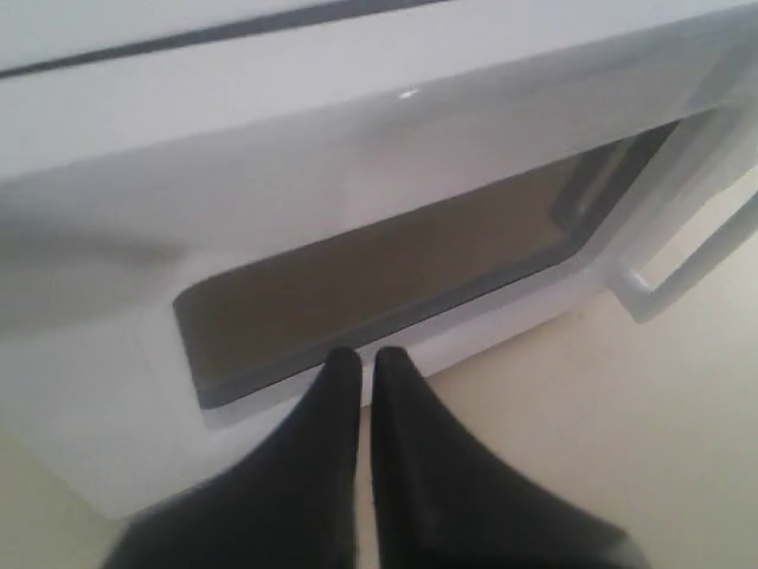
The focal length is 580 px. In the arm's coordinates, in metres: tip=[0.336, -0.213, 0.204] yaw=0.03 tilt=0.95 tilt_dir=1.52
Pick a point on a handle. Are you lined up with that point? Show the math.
Handle: pixel (643, 301)
Going straight down, the gripper lands at: (325, 556)
Error right in the image ≈ 0.180 m
Error up in the image ≈ 0.136 m
Image right, in the arm's axes = (cos(yaw), sin(yaw)) = (cos(0.03), sin(0.03)) = (1.000, 0.030)
Image up, in the arm's axes = (-sin(yaw), cos(yaw)) = (-0.030, 1.000)
Move = error right × image right + error up × image up = 0.180 × (1.000, 0.030) + 0.136 × (-0.030, 1.000) = (0.176, 0.141) m
Target = tip + move = (0.336, -0.213) + (0.176, 0.141) = (0.512, -0.072) m
Length of the move = √(0.176² + 0.141²) = 0.226 m
Lined up (within 0.02 m)? 0.226 ≥ 0.02, so no
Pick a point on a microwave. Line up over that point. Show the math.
Microwave: pixel (277, 184)
Going straight down, the gripper lands at: (325, 556)
Error right in the image ≈ -0.027 m
Error up in the image ≈ 0.055 m
Image right, in the arm's axes = (cos(yaw), sin(yaw)) = (cos(0.03), sin(0.03)) = (1.000, 0.030)
Image up, in the arm's axes = (-sin(yaw), cos(yaw)) = (-0.030, 1.000)
Move = error right × image right + error up × image up = -0.027 × (1.000, 0.030) + 0.055 × (-0.030, 1.000) = (-0.029, 0.054) m
Target = tip + move = (0.336, -0.213) + (-0.029, 0.054) = (0.307, -0.159) m
Length of the move = √((-0.029)² + 0.054²) = 0.061 m
Lined up already (within 0.02 m)? 0.061 ≥ 0.02, so no
